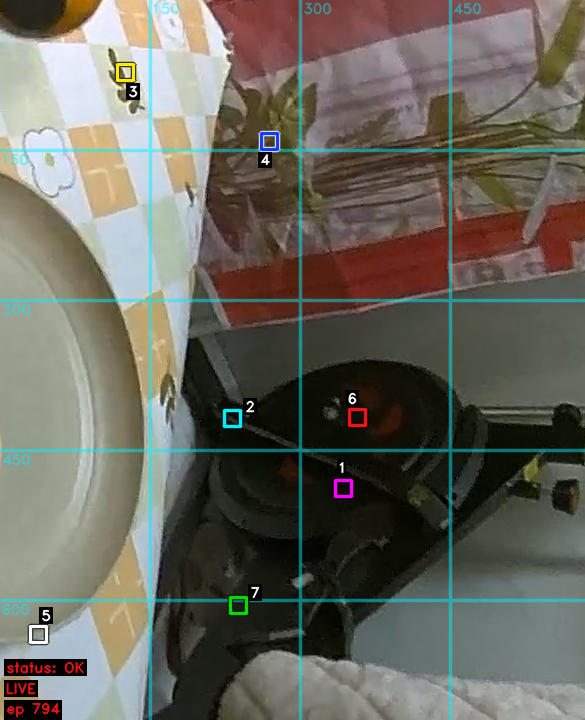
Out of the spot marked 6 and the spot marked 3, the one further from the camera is the spot marked 6.
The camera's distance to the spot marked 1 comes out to 122.4 centimeters.
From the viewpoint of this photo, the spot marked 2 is 145.5 centimeters away.
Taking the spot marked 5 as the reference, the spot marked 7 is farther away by 84.5 centimeters.
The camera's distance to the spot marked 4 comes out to 108.1 centimeters.
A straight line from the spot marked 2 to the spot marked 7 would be 42.9 centimeters long.
